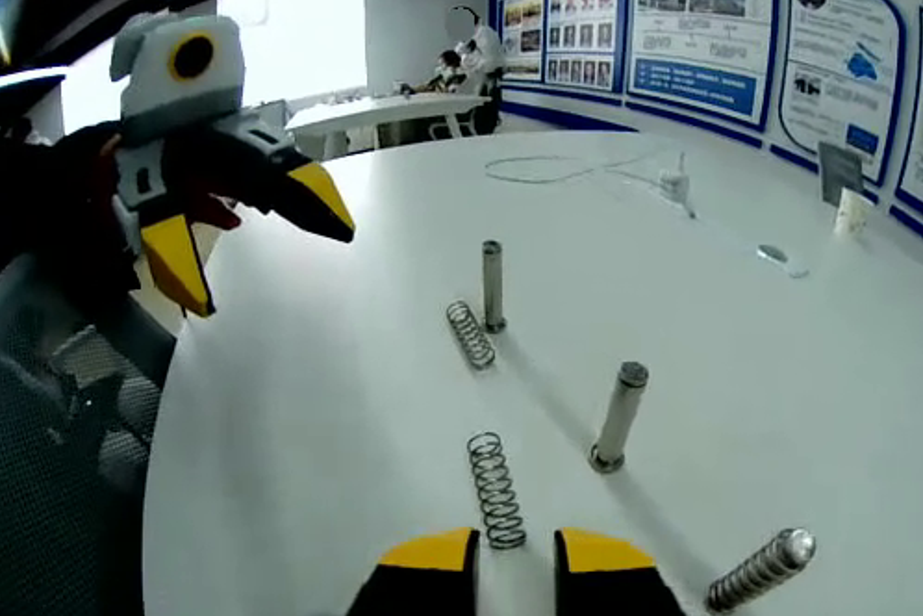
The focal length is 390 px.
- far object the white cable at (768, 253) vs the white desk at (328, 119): the white desk
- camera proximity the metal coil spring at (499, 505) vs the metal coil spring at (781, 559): the metal coil spring at (781, 559)
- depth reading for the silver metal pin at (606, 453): 165 millimeters
